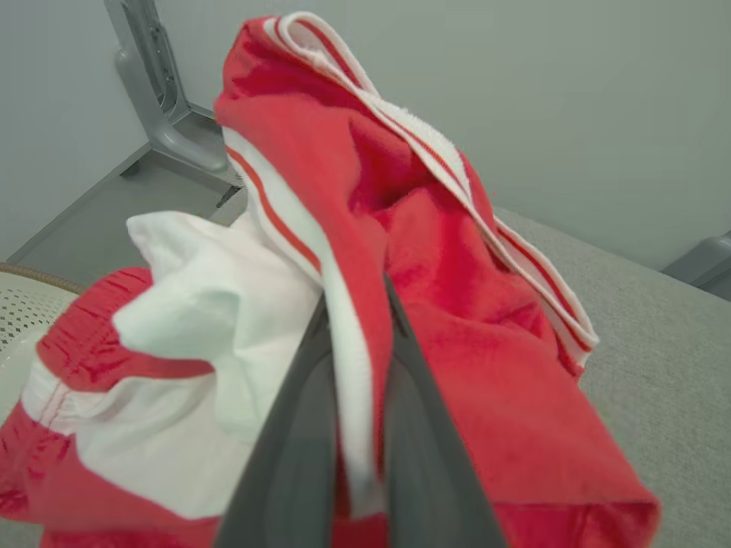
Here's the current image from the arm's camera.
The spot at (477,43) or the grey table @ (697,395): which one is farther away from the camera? spot at (477,43)
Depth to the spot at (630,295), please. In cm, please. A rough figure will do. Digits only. 28
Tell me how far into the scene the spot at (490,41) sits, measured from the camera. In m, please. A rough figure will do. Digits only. 0.45
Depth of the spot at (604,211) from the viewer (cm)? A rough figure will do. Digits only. 56
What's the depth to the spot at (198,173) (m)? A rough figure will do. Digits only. 0.71
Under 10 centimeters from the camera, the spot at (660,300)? No
